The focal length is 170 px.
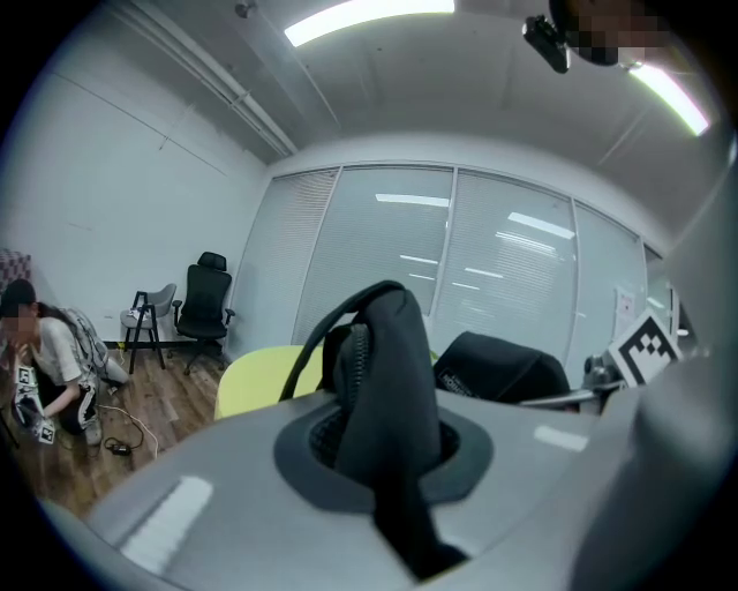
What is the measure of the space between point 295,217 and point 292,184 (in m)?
0.54

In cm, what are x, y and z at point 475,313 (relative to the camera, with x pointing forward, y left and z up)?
(108.0, -71.0, -12.3)

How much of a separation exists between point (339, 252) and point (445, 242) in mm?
848

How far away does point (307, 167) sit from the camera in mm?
1717

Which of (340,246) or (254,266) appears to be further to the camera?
(254,266)

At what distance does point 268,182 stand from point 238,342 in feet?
6.83

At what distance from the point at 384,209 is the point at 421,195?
32.9 centimetres

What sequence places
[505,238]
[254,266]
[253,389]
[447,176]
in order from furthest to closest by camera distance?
[254,266]
[447,176]
[505,238]
[253,389]

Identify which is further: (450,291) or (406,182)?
(406,182)

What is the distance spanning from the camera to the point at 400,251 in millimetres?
1285

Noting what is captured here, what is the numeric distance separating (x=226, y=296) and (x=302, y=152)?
6.804ft

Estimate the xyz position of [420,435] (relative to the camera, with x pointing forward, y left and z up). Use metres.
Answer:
(0.063, -0.021, -0.062)

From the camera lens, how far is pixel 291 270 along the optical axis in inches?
61.43

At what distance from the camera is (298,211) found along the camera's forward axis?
1.65 m

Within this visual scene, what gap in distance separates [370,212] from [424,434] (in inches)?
60.73

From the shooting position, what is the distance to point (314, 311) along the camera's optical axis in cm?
142.3

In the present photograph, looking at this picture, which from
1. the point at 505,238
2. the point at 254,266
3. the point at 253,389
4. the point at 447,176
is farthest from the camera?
the point at 254,266

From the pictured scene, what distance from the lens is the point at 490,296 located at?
3.489 feet

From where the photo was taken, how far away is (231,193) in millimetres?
1607

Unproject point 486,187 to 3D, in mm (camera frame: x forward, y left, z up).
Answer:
(1149, -946, 892)

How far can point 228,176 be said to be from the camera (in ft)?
4.97

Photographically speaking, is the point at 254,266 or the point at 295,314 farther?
the point at 254,266

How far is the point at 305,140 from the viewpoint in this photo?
6.009ft
